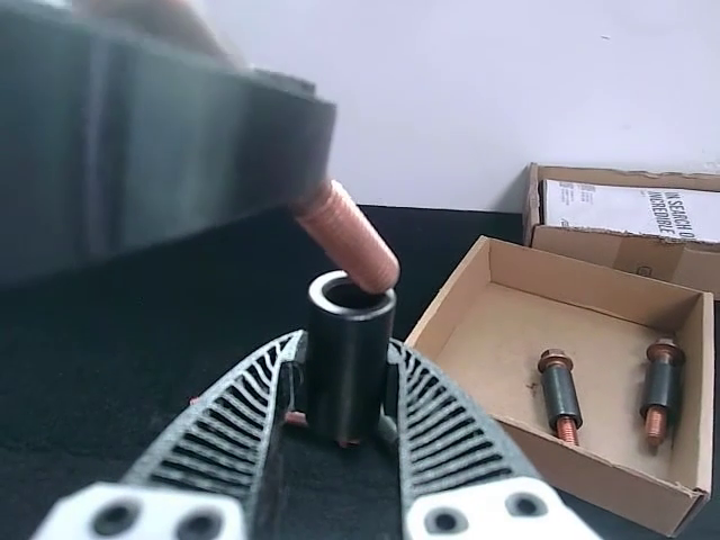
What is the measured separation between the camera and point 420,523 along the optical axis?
77 mm

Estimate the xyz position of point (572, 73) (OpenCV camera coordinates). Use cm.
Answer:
(17.4, -15.2, 41.2)

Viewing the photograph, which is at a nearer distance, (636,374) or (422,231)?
(636,374)

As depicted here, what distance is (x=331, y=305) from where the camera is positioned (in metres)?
0.114

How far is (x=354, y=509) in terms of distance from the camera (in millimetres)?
268

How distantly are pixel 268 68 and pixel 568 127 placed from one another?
26.5 centimetres

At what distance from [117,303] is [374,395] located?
0.349 meters

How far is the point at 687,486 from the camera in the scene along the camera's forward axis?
225mm

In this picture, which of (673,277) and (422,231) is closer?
(673,277)

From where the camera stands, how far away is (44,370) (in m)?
0.356

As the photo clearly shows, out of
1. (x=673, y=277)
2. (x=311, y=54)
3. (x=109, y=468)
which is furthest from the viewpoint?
(x=311, y=54)

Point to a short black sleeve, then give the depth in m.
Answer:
[351, 365], 0.117 m

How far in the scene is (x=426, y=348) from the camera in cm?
32.2

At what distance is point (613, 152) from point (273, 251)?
1.012 feet

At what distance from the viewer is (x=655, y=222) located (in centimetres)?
39.5

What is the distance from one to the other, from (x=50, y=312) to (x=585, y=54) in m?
0.471

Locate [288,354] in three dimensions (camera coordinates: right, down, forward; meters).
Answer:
(-0.016, 0.022, 0.122)

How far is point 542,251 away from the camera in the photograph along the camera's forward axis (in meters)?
0.366
